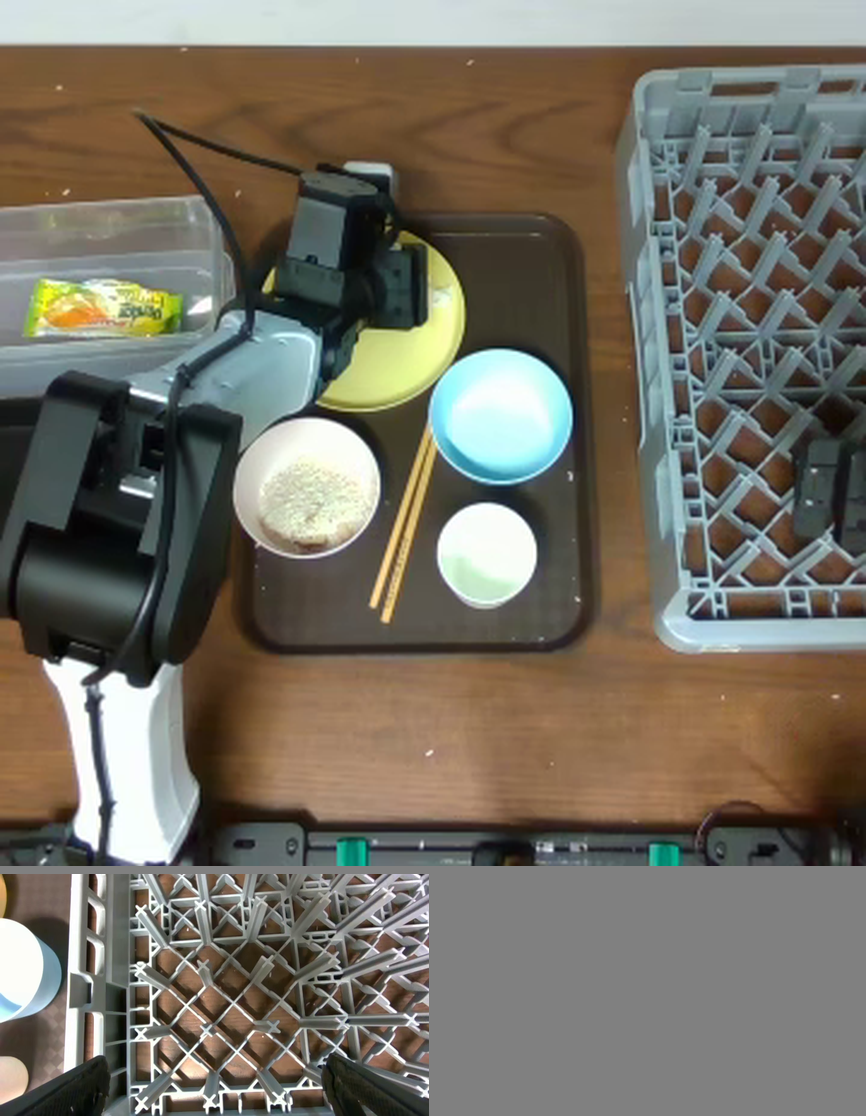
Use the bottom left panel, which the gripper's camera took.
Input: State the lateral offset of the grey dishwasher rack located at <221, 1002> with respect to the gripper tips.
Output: right: 1 centimeter
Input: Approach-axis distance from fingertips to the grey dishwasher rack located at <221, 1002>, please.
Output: about 16 centimeters
